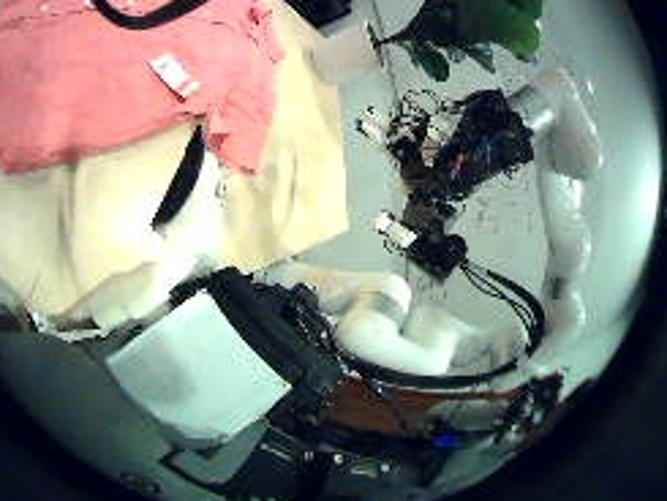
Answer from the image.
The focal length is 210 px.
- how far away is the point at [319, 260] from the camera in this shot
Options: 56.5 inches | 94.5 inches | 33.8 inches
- 56.5 inches
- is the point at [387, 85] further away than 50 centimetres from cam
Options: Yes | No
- Yes
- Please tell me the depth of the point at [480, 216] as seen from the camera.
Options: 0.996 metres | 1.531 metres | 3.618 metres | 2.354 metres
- 0.996 metres
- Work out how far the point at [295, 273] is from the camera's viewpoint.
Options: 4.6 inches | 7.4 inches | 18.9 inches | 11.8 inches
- 18.9 inches
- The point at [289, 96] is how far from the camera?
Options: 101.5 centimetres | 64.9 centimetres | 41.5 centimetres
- 41.5 centimetres
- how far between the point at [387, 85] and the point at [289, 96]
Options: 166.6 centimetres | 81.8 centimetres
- 81.8 centimetres
